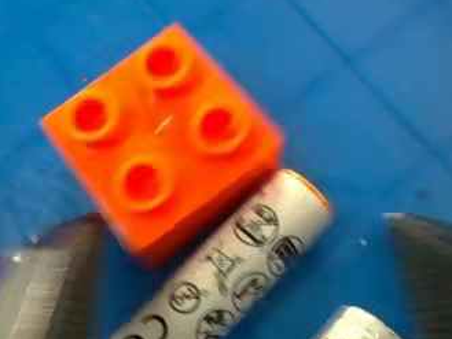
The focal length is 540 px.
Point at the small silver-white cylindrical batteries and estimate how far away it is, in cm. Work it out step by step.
Pixel: (219, 284)
Opposite edges: (189, 259), (244, 313)
Size in pixels = √((244 − 189)² + (313 − 259)²) = 77 px
Real size ≈ 1.4 cm
Depth = focal length × real size ÷ size in pixels = 540 × 1.4 ÷ 77 = 9.8 cm
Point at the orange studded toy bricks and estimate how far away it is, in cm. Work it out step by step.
Pixel: (160, 140)
Opposite edges: (93, 196), (241, 89)
Size in pixels = √((241 − 93)² + (196 − 89)²) = 183 px
Real size ≈ 3.3 cm
Depth = focal length × real size ÷ size in pixels = 540 × 3.3 ÷ 183 = 9.7 cm
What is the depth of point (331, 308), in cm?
10.6
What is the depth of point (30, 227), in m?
0.118
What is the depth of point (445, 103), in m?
0.116
